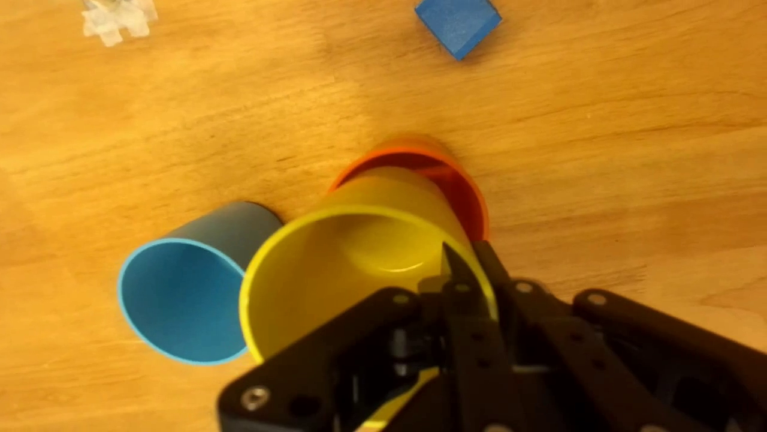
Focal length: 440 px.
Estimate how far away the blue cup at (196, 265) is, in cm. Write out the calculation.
Physical size: about 8.3 cm
Endpoints: (170, 357), (211, 212)
Apparent size = sqrt((211 - 170)^2 + (357 - 212)^2) = 151 px
Distance = focal length * physical size / apparent size = 440 * 8.3 / 151 = 24.2 cm
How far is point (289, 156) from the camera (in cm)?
28.2
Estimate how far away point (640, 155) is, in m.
0.262
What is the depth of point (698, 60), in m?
0.239
